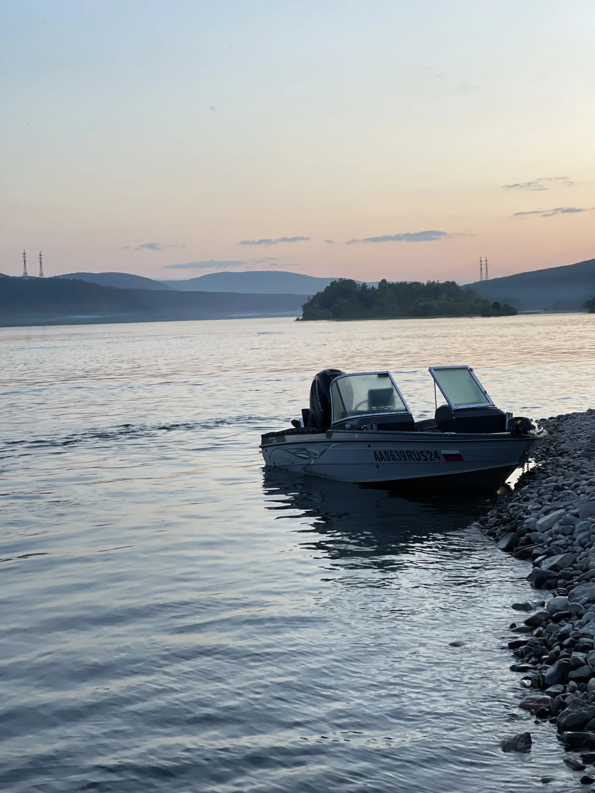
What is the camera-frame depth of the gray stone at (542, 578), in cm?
1050.8
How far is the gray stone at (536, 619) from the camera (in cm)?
897.7
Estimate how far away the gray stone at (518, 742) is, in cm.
646.9
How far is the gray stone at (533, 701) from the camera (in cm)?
709.4
